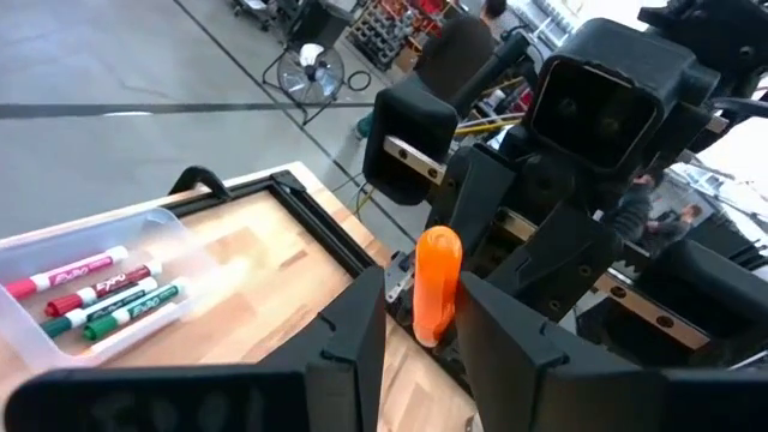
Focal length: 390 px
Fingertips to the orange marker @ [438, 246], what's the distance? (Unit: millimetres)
15mm.

